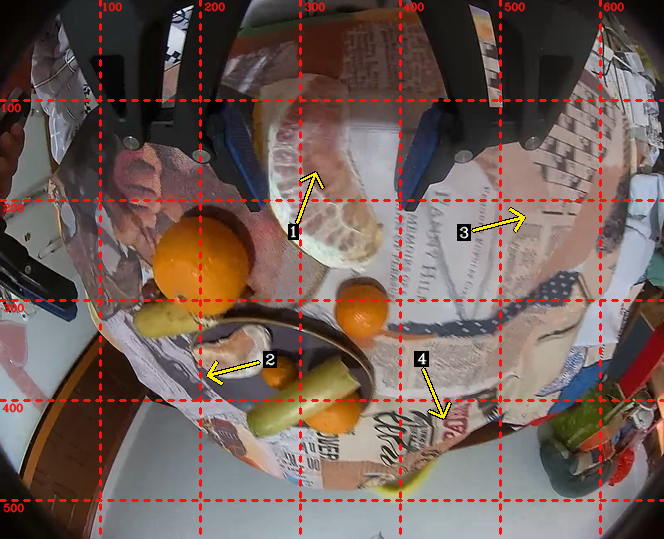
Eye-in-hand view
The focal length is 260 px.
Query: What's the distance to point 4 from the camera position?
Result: About 11.1 inches.
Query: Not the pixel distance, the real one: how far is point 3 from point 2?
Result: About 13.2 inches.
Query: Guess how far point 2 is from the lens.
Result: About 10.0 inches.
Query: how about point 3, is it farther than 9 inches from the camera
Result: No.
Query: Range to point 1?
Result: About 4.0 inches.
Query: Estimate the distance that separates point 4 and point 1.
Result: About 13.4 inches.
